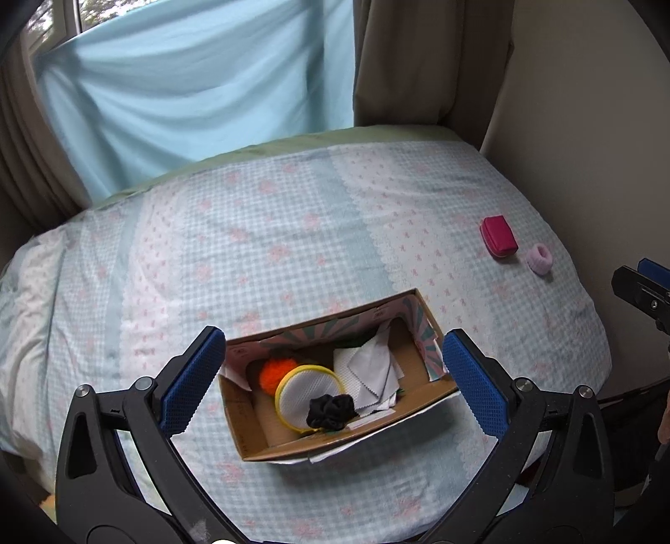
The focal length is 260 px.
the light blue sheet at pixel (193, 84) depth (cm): 66.9
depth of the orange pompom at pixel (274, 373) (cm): 33.9
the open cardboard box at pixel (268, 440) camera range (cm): 32.4
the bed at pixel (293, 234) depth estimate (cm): 55.9
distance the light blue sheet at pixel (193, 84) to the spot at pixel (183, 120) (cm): 15.6
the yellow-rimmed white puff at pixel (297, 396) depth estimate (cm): 32.5
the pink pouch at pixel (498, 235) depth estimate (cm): 51.2
